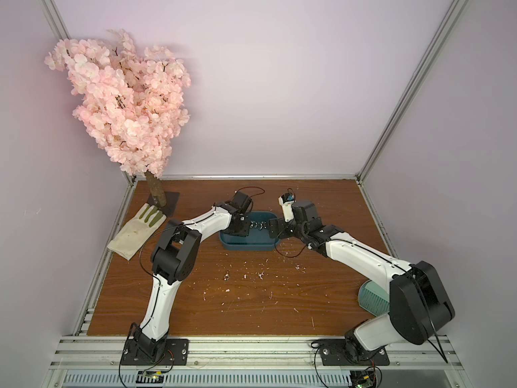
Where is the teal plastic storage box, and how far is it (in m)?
(258, 221), 1.045 m
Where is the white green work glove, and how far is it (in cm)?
(141, 227), 104.7 cm
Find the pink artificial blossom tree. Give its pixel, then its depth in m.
(130, 105), 0.684 m
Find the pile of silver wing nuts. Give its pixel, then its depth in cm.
(259, 225), 104.3 cm
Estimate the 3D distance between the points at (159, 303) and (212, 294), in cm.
29.4
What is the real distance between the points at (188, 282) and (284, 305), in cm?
35.2
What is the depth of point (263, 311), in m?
0.83
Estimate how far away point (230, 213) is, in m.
0.74
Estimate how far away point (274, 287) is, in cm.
87.9
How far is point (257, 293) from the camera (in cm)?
86.6
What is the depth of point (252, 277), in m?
0.91
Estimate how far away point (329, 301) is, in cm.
84.5
